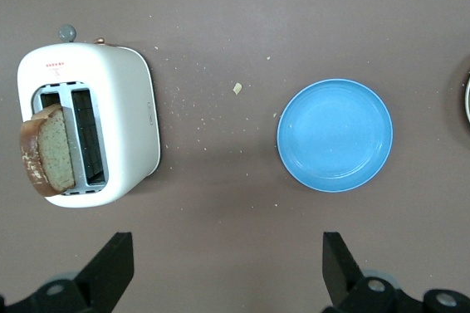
Where should a robot be, left or right of the blue plate at [334, 138], to push it away from the side edge of the picture it's nearest?
Answer: right
Does the blue plate at [334, 138] fall inside the left half of the frame?
Answer: no
